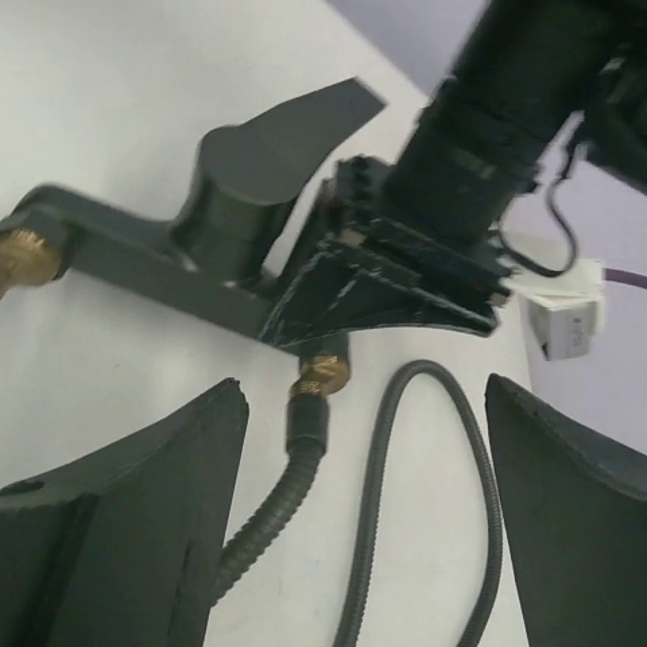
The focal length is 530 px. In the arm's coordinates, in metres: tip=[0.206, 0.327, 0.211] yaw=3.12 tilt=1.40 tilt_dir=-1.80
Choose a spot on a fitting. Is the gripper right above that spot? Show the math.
Fitting: pixel (20, 256)
Going straight down, the gripper lands at: (82, 468)
Error right in the picture ≈ -0.063 m
Error up in the picture ≈ 0.074 m
Picture right, in the arm's axes = (cos(yaw), sin(yaw)) = (cos(3.12), sin(3.12)) = (-1.000, 0.022)
Picture up, in the arm's axes = (-sin(yaw), cos(yaw)) = (-0.022, -1.000)
Move = error right * picture right + error up * picture up = -0.063 * (-1.000, 0.022) + 0.074 * (-0.022, -1.000) = (0.061, -0.075) m
Goal = tip + move = (0.206, 0.327) + (0.061, -0.075) = (0.267, 0.252) m
Length of the move = sqrt(0.061^2 + (-0.075)^2) = 0.097 m
Lined up (within 0.02 m)? 0.097 >= 0.02, so no
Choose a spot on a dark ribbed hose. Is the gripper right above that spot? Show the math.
Dark ribbed hose: pixel (367, 526)
Going straight down, the gripper lands at: (82, 468)
Error right in the picture ≈ 0.211 m
Error up in the picture ≈ -0.017 m
Picture right, in the arm's axes = (cos(yaw), sin(yaw)) = (cos(3.12), sin(3.12)) = (-1.000, 0.022)
Picture up, in the arm's axes = (-sin(yaw), cos(yaw)) = (-0.022, -1.000)
Move = error right * picture right + error up * picture up = 0.211 * (-1.000, 0.022) + (-0.017) * (-0.022, -1.000) = (-0.211, 0.022) m
Goal = tip + move = (0.206, 0.327) + (-0.211, 0.022) = (-0.005, 0.349) m
Length of the move = sqrt((-0.211)^2 + 0.022^2) = 0.212 m
Lined up (within 0.02 m)? 0.212 >= 0.02, so no
